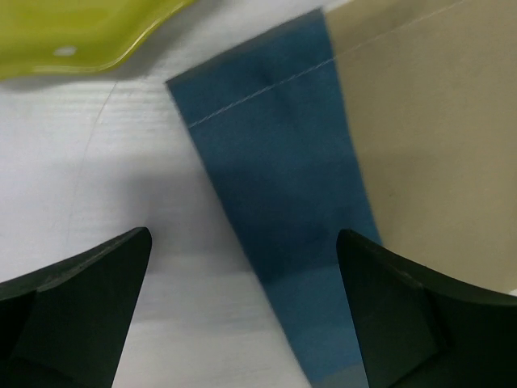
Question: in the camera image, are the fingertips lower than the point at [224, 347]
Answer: No.

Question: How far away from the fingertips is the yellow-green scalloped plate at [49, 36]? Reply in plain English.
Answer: Distance from the fingertips to the yellow-green scalloped plate: 4.3 inches.

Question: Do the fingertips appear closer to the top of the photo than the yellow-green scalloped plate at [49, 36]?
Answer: No.

